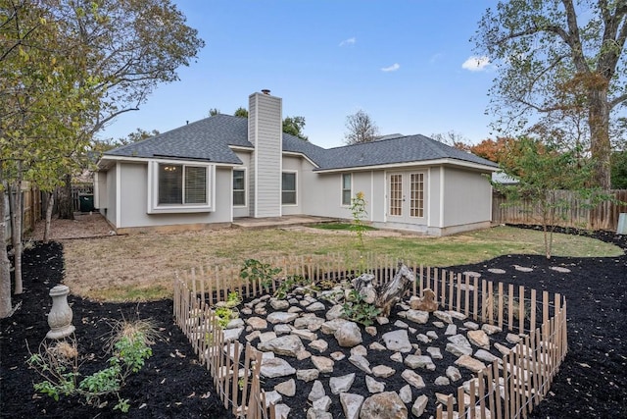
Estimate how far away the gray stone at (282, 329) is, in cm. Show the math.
Edge pixels: (273, 329), (292, 328)
True span ≈ 20.2 cm
Span in the image = √((292 - 273)² + (329 - 328)²) = 19 px
Focal length ≈ 330 px
Distance = focal length × true span / span in the image = 330 × 20.2 / 19 = 350.8 cm
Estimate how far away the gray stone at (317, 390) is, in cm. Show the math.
Edge pixels: (316, 379), (316, 400)
True span ≈ 15.2 cm
Span in the image = 400 - 379 = 21 px
Distance = focal length × true span / span in the image = 330 × 15.2 / 21 = 238.9 cm
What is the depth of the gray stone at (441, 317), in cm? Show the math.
Edge pixels: (433, 312), (453, 323)
True span ≈ 26.6 cm
Span in the image = √((453 - 433)² + (323 - 312)²) = 23 px
Distance = focal length × true span / span in the image = 330 × 26.6 / 23 = 381.7 cm
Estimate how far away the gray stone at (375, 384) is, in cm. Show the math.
Edge pixels: (365, 380), (384, 389)
True span ≈ 17.1 cm
Span in the image = √((384 - 365)² + (389 - 380)²) = 21 px
Distance = focal length × true span / span in the image = 330 × 17.1 / 21 = 268.7 cm
